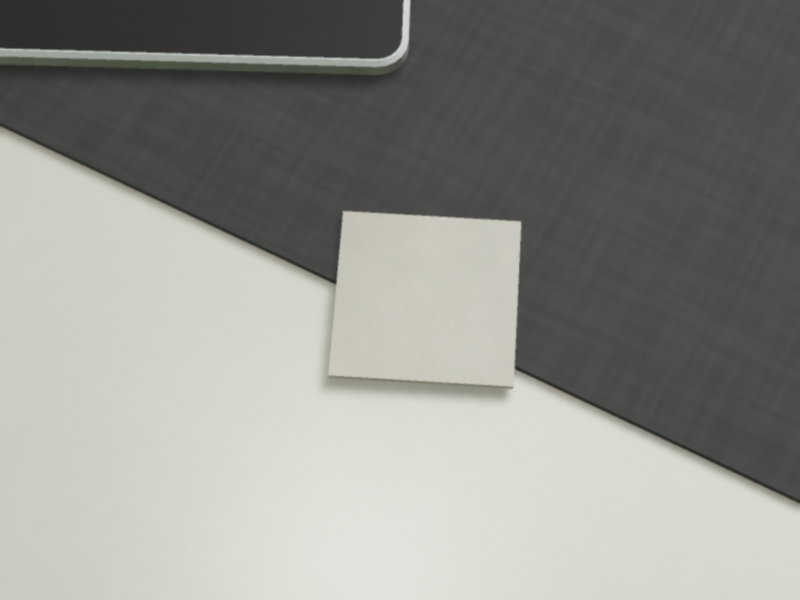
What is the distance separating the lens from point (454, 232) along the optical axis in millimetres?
599

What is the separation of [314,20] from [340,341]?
11.4cm

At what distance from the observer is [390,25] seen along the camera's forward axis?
24.57 inches

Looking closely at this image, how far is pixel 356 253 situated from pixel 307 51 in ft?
0.24

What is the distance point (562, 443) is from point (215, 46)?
6.86 inches

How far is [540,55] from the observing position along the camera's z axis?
629mm

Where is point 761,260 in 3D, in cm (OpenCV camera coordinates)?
(11.4, -1.2, 59.6)

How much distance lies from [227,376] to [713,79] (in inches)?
7.42

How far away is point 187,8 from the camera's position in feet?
2.06

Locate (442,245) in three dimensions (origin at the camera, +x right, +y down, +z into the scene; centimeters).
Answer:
(1.3, -1.7, 59.7)

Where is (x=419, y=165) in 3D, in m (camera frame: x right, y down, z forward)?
(0.006, -0.043, 0.611)

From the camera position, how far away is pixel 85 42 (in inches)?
24.48

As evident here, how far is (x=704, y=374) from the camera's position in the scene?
0.58 m

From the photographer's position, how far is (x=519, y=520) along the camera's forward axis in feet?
1.85

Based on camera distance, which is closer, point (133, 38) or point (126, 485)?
point (126, 485)

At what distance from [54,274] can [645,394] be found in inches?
7.45

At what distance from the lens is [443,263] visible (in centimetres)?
59.4

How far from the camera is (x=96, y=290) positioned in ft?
1.96

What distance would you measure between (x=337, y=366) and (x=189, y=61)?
0.12 meters
